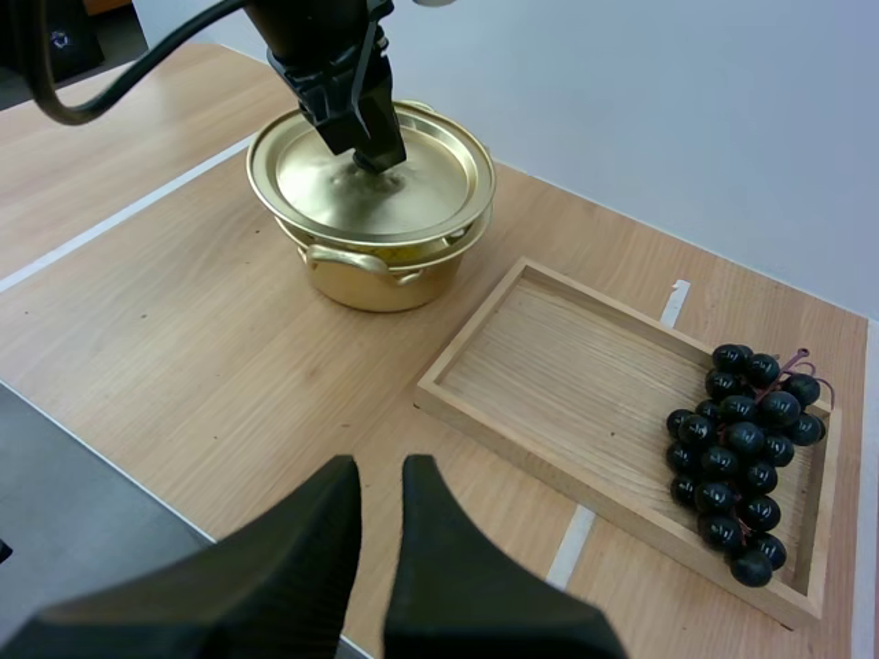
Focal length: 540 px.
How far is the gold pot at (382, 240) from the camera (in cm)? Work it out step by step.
Physical span ≈ 14.5 cm
Edges: (277, 217), (491, 198)
Span in pixels = √((491 - 277)² + (217 - 198)²) = 215 px
Distance from the camera = focal length × physical span / span in pixels = 540 × 14.5 / 215 = 36.4 cm
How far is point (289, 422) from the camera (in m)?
0.354
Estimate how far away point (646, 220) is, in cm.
53.0
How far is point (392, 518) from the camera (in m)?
0.320
